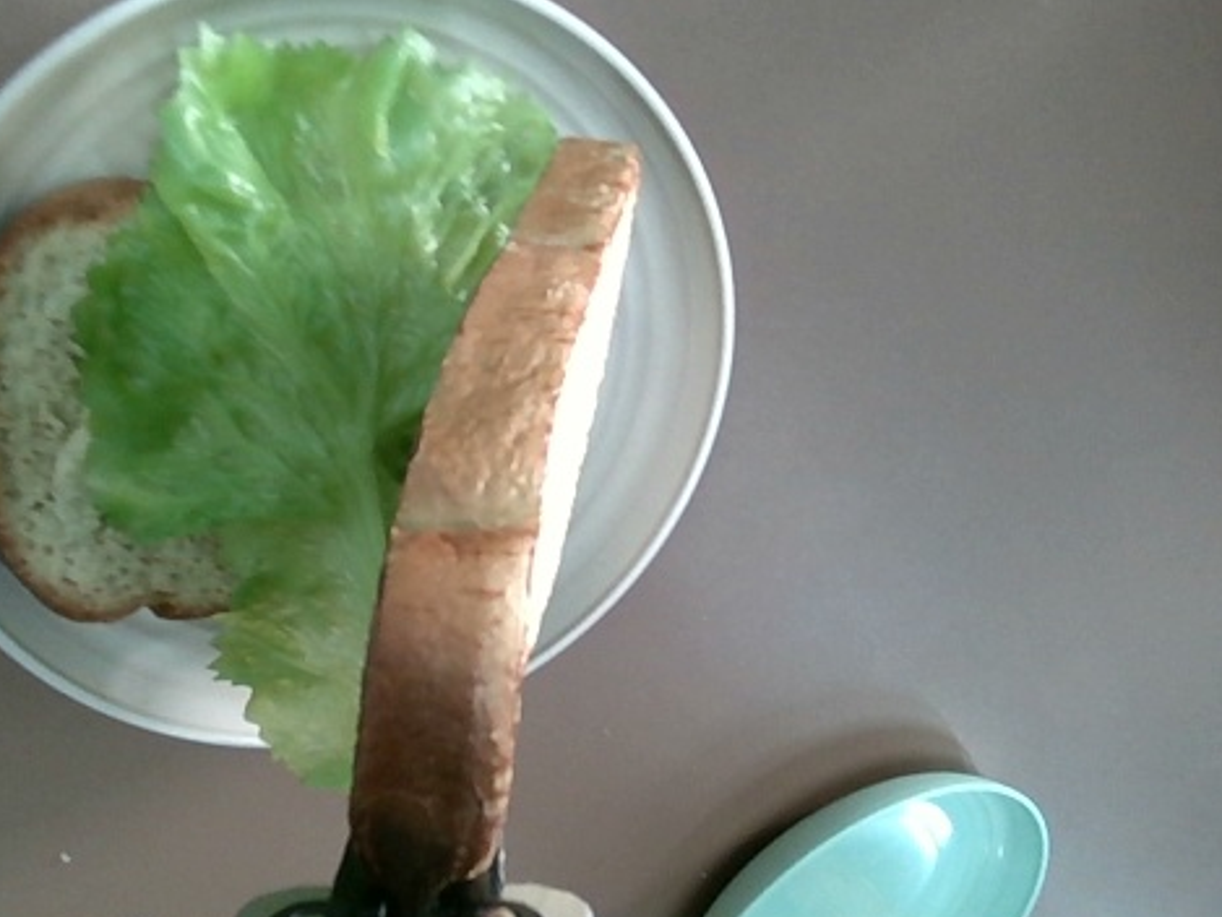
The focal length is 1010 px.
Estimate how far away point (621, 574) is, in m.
0.29
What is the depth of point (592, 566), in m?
0.29
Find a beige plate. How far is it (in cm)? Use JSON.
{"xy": [678, 350], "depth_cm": 27.4}
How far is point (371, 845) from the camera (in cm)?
11.8
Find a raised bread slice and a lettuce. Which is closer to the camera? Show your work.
Raised bread slice: pixel (488, 530), depth: about 10.9 cm
Lettuce: pixel (300, 350), depth: about 15.4 cm
Compare the depths: 10.9 < 15.4
Closer to the camera: raised bread slice
